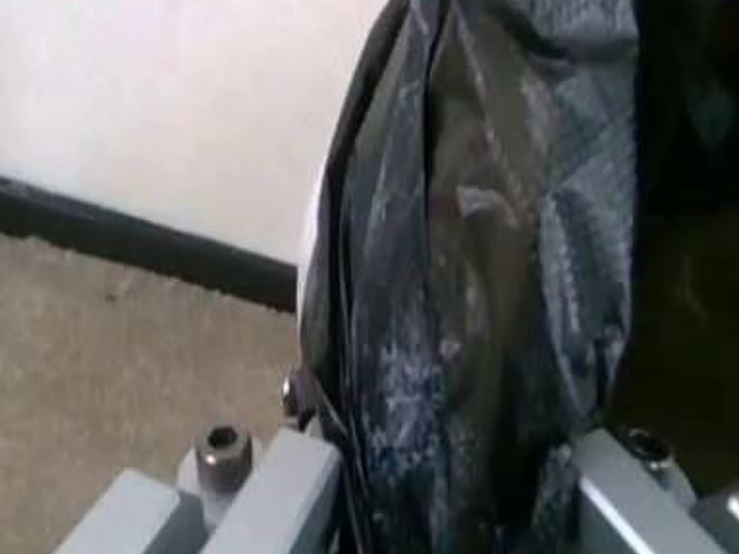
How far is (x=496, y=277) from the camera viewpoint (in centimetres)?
7.6

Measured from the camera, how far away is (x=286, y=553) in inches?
2.90

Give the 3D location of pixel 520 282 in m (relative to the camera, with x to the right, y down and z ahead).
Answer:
(0.018, 0.001, 0.075)

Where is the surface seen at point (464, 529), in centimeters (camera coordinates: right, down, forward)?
(1.2, 2.4, 8.1)

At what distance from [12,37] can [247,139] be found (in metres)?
0.183

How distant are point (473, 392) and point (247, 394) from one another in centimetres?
54.4

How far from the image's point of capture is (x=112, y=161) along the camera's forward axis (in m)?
0.520

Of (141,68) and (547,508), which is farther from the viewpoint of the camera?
(141,68)

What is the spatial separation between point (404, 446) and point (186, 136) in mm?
464

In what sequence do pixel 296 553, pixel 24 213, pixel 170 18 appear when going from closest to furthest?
pixel 296 553
pixel 170 18
pixel 24 213

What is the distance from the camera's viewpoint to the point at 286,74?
47.7cm

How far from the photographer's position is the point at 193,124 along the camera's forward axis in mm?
500

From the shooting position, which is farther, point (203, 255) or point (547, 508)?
point (203, 255)

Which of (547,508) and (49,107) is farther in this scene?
(49,107)

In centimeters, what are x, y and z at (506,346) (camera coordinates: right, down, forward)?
(1.6, 0.6, 7.6)

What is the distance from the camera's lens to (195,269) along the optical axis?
0.608 m

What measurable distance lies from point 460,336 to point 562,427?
0.016 metres

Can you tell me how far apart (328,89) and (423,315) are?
0.425m

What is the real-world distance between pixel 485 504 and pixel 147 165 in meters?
0.499

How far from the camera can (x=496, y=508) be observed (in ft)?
0.266

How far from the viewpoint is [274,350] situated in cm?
63.5

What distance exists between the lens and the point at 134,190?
1.780 feet

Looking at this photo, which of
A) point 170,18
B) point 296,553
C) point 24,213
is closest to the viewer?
point 296,553
